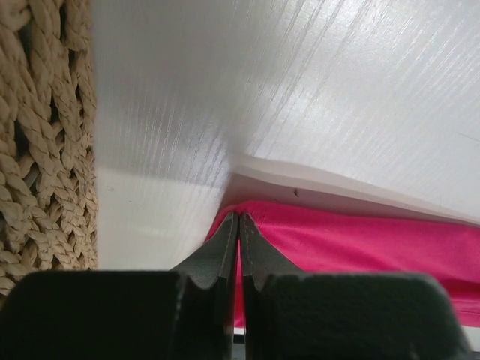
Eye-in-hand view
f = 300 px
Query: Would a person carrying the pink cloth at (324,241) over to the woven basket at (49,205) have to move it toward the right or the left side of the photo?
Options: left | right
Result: left
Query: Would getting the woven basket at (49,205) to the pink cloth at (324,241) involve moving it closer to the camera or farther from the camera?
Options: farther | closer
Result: farther
